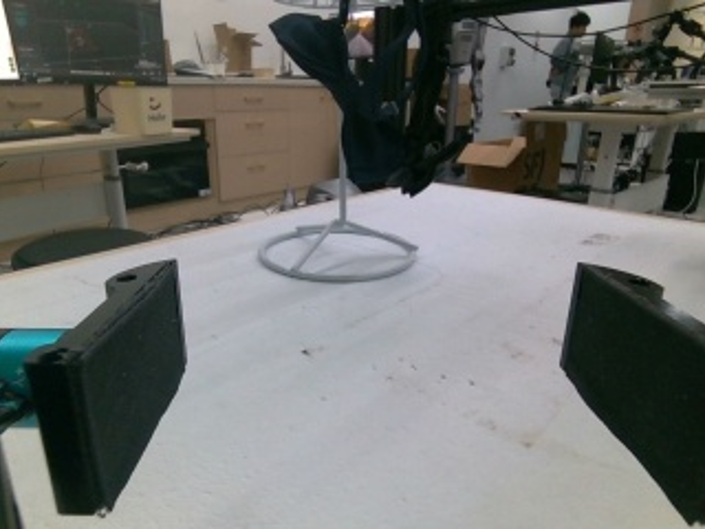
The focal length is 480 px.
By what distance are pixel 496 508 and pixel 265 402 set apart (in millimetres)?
107

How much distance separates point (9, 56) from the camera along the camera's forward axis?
1.428m

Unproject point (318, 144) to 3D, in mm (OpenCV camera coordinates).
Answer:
(-248, -858, 3409)

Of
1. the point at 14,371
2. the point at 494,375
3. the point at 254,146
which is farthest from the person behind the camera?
the point at 254,146

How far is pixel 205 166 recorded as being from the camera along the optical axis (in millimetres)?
2872

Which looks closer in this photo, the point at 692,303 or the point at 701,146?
the point at 692,303

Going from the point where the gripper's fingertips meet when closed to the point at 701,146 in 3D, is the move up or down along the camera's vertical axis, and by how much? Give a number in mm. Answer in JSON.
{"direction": "up", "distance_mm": 108}

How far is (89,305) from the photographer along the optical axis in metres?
0.315

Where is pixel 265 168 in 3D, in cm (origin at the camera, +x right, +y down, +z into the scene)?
(-57.8, -63.3, 313.3)

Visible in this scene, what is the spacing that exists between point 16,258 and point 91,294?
912 millimetres

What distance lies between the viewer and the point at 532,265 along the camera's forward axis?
0.408 m

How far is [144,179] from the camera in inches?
103.55

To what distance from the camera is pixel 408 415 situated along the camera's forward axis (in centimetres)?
21.7

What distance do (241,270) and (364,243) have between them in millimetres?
127

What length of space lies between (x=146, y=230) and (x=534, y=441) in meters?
2.798

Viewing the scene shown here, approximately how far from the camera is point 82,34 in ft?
5.307

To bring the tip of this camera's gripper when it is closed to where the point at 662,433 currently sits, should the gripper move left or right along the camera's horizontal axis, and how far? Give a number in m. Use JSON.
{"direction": "right", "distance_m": 0.042}

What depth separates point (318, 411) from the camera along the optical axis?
8.58 inches

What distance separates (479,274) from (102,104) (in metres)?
1.932

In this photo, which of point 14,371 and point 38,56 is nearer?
point 14,371

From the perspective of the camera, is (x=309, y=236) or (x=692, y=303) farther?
(x=309, y=236)

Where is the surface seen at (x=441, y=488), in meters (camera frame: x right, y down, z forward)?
(0.033, 0.082, 0.178)

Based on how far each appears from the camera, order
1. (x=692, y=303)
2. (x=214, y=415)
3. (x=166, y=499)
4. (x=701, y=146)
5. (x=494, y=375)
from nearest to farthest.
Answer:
(x=166, y=499)
(x=214, y=415)
(x=494, y=375)
(x=692, y=303)
(x=701, y=146)

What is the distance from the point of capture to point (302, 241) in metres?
0.458

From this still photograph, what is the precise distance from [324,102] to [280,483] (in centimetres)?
341.2

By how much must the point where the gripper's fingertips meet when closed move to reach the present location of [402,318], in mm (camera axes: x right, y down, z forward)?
(28, 27, 194)

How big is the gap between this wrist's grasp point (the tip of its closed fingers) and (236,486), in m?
0.107
